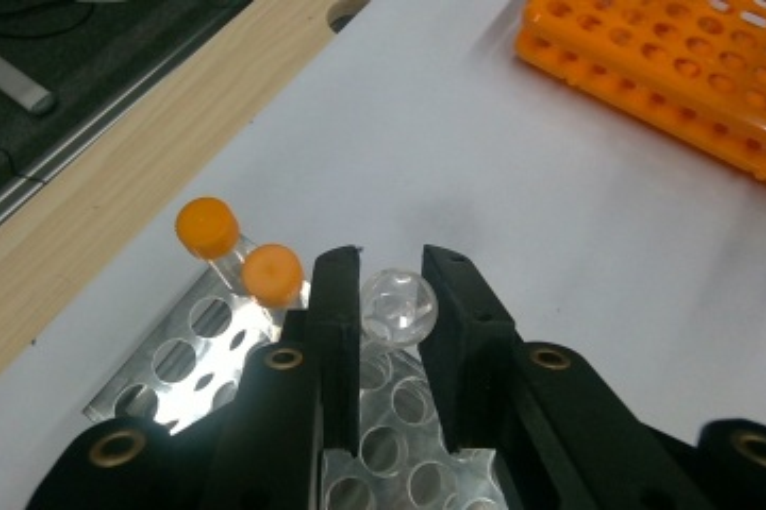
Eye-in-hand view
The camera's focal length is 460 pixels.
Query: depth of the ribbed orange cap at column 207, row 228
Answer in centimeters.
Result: 16
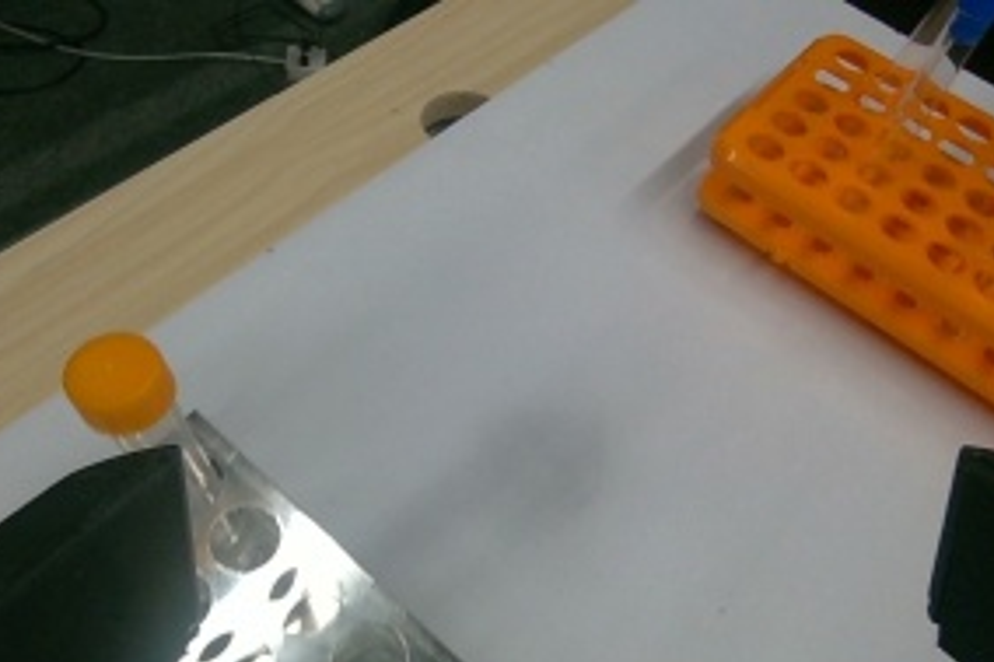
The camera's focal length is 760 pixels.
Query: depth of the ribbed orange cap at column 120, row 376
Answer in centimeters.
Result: 16
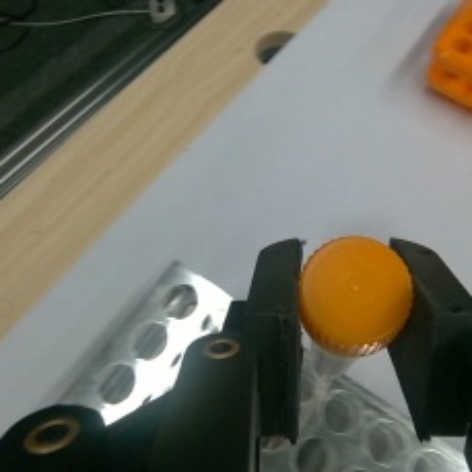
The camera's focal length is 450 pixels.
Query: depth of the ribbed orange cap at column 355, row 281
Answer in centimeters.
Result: 8
